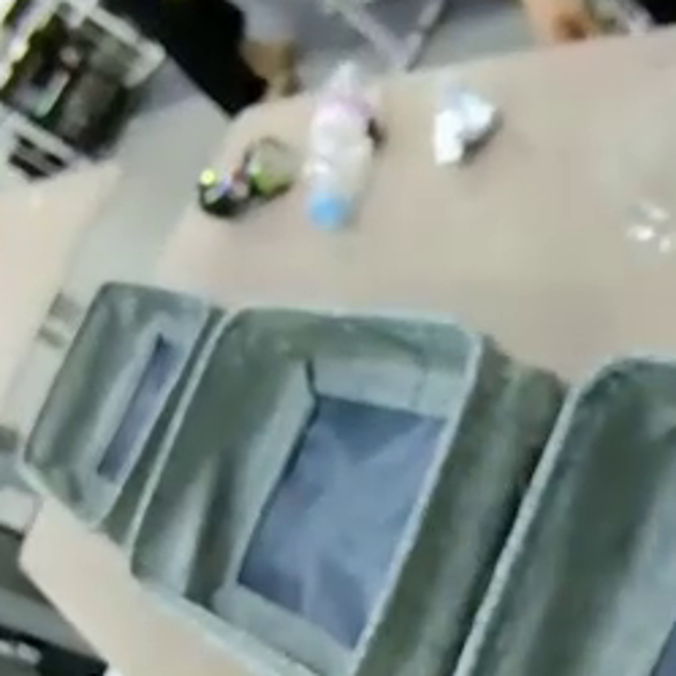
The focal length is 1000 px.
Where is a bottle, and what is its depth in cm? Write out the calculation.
Pixel: (343, 123)
Edge pixels: (307, 142), (372, 150)
Apparent size = √((372 - 307)² + (150 - 142)²) = 65 px
Real size ≈ 5.8 cm
Distance = focal length · real size / apparent size = 1000 · 5.8 / 65 = 89.2 cm
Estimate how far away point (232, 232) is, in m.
1.014
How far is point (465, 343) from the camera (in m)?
0.546
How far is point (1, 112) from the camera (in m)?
4.485
